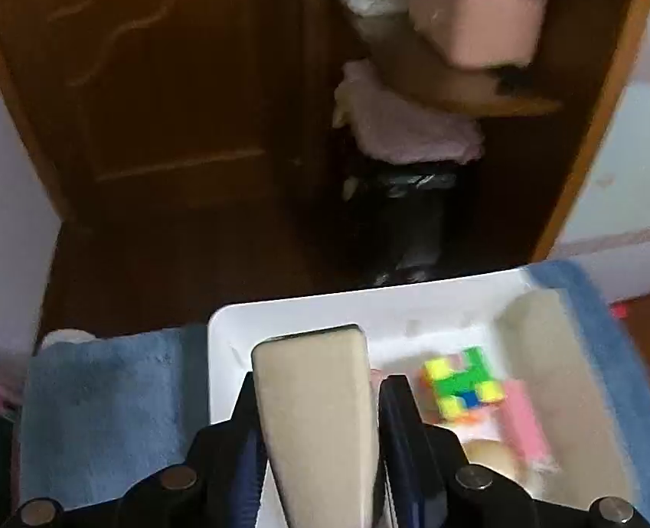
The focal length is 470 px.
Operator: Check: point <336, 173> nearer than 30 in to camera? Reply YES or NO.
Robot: NO
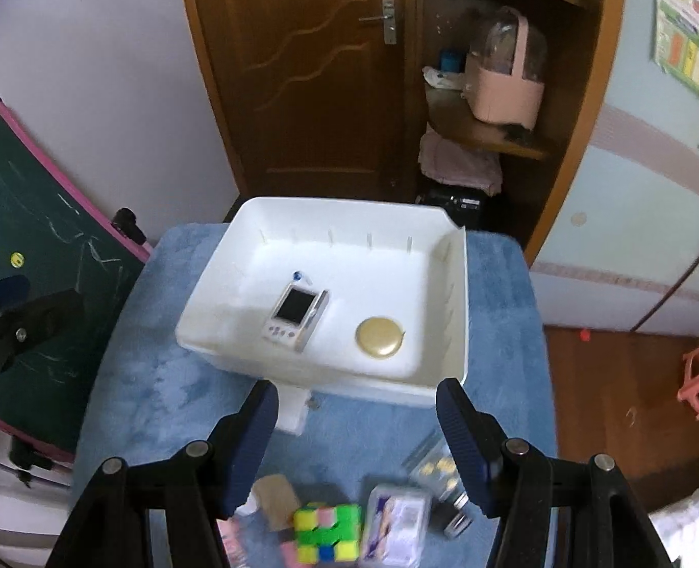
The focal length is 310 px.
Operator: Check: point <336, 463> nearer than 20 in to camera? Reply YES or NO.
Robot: YES
